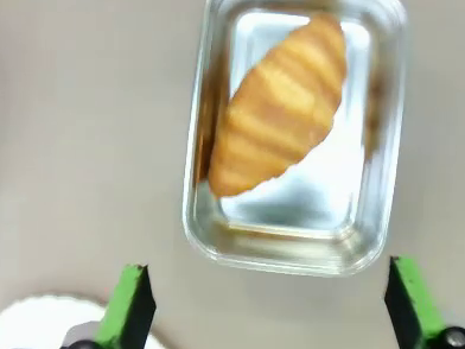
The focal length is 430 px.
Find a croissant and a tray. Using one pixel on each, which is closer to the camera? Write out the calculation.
Croissant: at (282, 108), depth ≈ 26.0 cm
Tray: at (316, 221), depth ≈ 30.9 cm
Compare the depths: 26.0 < 30.9
Closer to the camera: croissant
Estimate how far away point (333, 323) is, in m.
0.32
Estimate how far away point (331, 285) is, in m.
0.31
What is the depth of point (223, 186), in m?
0.29
